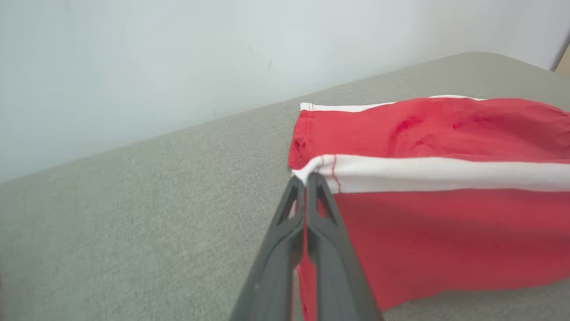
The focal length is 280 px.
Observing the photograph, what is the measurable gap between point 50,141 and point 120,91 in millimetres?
140

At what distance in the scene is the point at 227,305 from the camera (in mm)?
181

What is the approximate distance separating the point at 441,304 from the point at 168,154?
30.3 cm

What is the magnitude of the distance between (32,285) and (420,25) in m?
0.81

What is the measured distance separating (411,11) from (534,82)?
32.3 centimetres

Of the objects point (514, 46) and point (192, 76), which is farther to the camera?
point (514, 46)

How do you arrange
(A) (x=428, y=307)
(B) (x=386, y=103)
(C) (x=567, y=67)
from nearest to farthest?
(A) (x=428, y=307), (B) (x=386, y=103), (C) (x=567, y=67)

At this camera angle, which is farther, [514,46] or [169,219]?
[514,46]

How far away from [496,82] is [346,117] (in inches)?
10.91

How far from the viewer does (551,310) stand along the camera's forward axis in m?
0.17

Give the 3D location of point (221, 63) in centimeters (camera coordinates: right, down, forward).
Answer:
(-11.4, -17.6, 51.9)

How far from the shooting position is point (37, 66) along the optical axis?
0.41 m

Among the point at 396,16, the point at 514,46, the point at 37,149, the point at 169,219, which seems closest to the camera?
the point at 169,219

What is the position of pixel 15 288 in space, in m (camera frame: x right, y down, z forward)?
(-0.204, 0.096, 0.207)

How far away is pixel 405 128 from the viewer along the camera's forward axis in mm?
317

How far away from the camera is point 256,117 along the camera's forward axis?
1.294 feet

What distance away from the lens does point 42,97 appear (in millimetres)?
433

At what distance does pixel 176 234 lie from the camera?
0.759ft

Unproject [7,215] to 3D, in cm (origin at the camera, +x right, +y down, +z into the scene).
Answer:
(-27.5, 5.5, 27.7)

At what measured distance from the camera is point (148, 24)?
1.459 feet

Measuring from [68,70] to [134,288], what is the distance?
15.40 inches

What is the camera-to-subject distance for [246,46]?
1.716 ft

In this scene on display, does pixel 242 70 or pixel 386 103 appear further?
pixel 242 70
